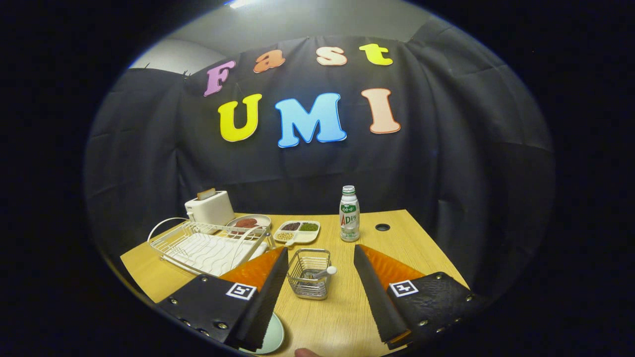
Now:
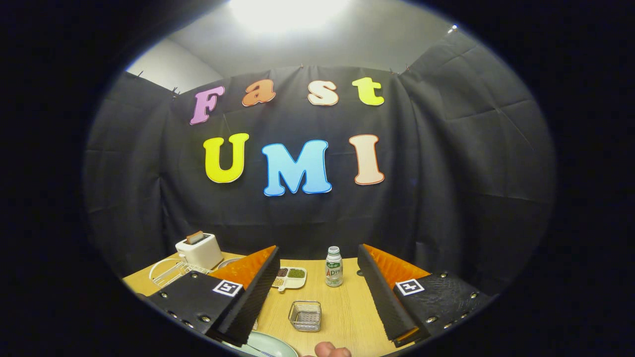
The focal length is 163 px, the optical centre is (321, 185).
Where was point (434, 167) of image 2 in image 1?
[449, 119]
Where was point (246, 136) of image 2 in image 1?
[259, 96]
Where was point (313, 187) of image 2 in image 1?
[328, 135]
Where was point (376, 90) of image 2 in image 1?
[383, 53]
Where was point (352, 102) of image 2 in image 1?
[361, 62]
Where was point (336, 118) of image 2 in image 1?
[346, 75]
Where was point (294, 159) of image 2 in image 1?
[307, 111]
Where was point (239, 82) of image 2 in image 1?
[248, 56]
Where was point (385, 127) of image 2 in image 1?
[397, 83]
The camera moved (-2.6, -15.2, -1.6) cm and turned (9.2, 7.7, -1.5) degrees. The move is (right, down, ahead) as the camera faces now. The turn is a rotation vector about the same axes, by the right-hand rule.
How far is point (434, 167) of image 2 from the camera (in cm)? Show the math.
In image 1: (449, 119)
Lens distortion: too large to triangulate
Estimated depth ≈ 68.7 cm
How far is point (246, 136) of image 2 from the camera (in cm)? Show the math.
In image 1: (259, 96)
Lens distortion: too large to triangulate
Estimated depth ≈ 77.7 cm
